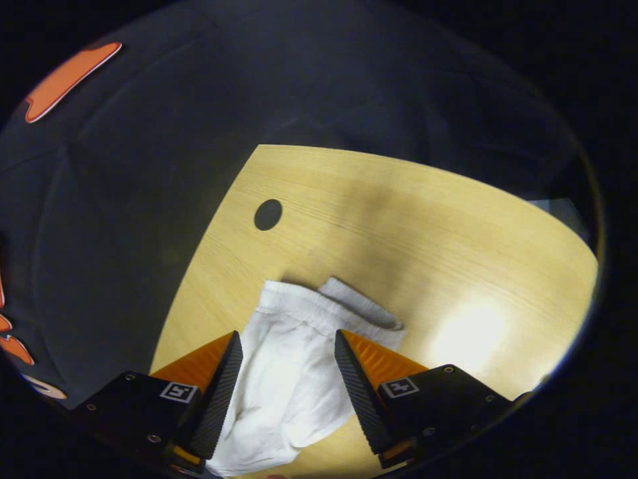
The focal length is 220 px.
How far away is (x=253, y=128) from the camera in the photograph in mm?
401

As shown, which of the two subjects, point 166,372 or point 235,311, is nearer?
point 166,372

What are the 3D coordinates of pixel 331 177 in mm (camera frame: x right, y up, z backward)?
(23, 118, -344)

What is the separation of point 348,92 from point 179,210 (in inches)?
20.87

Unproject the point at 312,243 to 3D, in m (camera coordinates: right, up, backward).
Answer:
(-0.010, -0.006, -0.315)

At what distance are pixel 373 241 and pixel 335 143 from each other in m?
0.424

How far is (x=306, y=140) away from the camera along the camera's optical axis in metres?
0.531

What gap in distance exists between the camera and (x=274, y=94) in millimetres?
376

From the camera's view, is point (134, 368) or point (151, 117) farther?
point (134, 368)

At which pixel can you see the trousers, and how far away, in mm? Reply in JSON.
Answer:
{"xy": [287, 372], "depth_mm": 240}

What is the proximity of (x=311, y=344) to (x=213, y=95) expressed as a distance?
49.3 centimetres

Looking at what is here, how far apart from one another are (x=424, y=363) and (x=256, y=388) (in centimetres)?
24.6

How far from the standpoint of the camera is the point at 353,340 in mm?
122

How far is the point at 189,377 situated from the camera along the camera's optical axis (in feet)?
0.224

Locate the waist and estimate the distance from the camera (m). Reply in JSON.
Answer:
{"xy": [320, 303], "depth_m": 0.261}

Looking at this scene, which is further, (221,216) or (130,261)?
(221,216)

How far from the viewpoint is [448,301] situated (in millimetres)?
207

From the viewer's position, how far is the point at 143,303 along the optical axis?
35.5 cm

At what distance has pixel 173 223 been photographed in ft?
1.163
